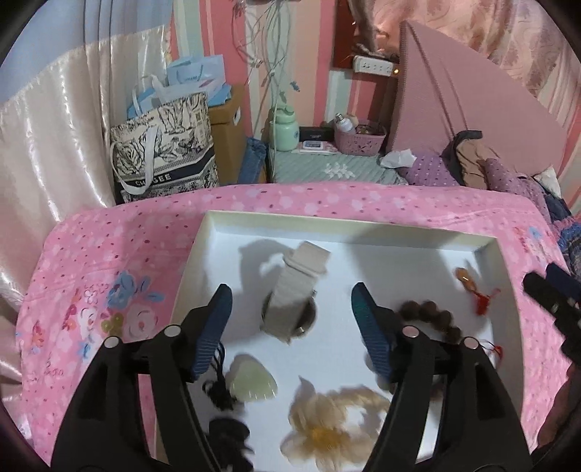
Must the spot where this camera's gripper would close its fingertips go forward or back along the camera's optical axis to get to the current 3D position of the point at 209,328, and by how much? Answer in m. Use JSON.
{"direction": "back", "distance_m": 0.049}

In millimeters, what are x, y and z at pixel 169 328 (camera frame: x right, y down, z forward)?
(-47, 38, 72)

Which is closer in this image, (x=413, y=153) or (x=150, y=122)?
(x=150, y=122)

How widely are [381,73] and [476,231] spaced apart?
0.68m

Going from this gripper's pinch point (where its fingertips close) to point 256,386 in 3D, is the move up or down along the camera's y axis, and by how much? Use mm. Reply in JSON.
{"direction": "down", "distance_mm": 75}

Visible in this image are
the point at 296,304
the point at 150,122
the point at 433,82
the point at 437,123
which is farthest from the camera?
the point at 437,123

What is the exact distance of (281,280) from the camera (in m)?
0.13

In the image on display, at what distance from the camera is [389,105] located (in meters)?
0.70

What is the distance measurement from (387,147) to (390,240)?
0.72 metres

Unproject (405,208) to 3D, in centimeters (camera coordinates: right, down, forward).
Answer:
(13.3, -2.6, 23.7)

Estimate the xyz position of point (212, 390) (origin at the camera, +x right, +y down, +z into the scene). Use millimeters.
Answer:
(-56, 114, 124)

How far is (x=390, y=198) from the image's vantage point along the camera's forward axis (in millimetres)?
245

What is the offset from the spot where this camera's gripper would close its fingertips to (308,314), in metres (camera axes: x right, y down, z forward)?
(0.015, 0.030, 0.037)

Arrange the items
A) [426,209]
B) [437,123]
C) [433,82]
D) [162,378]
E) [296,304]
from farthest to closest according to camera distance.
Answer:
[437,123] → [433,82] → [426,209] → [296,304] → [162,378]

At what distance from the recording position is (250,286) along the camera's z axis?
0.19m

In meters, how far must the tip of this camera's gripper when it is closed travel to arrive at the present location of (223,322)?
0.05

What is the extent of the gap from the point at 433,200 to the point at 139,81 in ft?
2.81

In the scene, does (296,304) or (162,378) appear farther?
(296,304)

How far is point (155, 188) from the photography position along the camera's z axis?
1.456ft

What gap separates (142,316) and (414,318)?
0.785ft

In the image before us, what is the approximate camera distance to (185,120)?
0.38 m

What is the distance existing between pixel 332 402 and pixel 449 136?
99.6cm

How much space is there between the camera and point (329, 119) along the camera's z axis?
2.665 ft

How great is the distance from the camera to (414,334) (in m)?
0.07

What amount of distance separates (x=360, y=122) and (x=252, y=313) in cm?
89.2

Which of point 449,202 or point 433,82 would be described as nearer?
point 449,202

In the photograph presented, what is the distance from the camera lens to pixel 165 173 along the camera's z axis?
42.7cm
